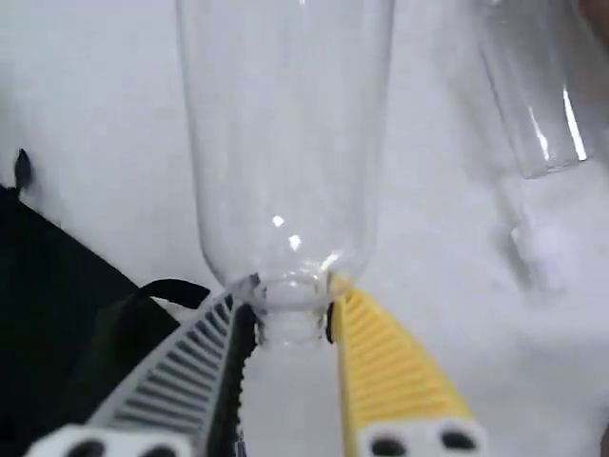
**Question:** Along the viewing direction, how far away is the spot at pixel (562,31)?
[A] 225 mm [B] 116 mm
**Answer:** [A] 225 mm

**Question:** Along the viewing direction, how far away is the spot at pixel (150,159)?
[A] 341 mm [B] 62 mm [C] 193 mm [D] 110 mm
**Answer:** [A] 341 mm

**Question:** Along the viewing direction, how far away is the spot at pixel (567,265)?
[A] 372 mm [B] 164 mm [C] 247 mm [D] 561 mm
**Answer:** [C] 247 mm

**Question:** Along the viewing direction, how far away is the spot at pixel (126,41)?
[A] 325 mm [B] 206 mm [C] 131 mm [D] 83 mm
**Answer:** [A] 325 mm

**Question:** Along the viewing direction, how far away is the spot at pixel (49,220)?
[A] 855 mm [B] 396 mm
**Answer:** [B] 396 mm

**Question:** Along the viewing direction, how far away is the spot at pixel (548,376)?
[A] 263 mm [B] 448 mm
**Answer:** [A] 263 mm

